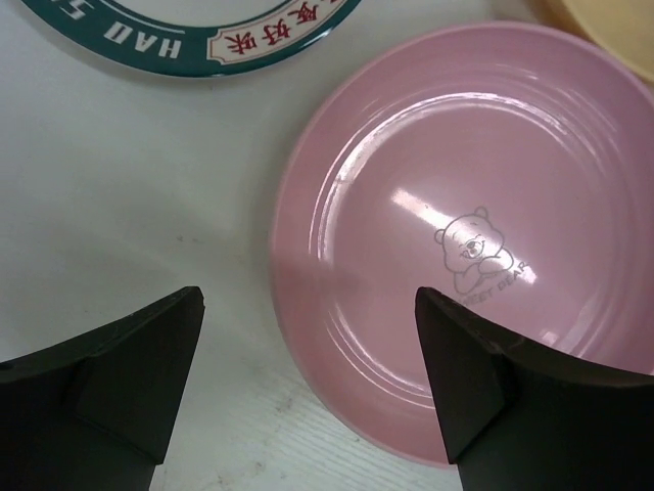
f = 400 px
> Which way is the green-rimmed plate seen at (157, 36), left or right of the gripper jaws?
Left
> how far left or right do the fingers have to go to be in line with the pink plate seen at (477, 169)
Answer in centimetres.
Right: 7.9 cm
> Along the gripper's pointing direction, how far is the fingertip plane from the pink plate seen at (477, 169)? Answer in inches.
Approx. 2.9 in
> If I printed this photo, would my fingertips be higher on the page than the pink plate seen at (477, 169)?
No
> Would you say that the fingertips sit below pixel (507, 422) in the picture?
No
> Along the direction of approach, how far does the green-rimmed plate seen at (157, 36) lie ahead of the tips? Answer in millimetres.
Approx. 95 mm
